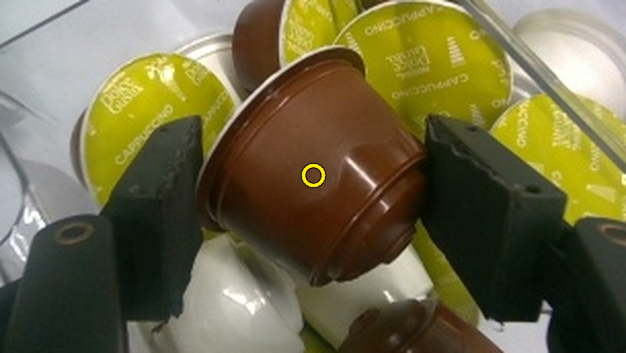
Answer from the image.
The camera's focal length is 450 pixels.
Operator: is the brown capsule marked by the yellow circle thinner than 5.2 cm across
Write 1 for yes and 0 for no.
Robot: 1
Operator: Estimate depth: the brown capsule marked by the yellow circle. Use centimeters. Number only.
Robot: 8.1
